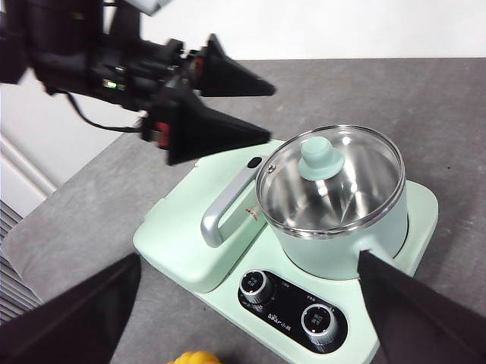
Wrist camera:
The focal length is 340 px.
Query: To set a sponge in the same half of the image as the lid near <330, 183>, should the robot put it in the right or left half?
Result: right
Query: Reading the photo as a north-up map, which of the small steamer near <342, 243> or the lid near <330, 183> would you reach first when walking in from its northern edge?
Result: the lid
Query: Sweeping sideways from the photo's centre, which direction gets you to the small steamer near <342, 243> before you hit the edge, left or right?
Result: right
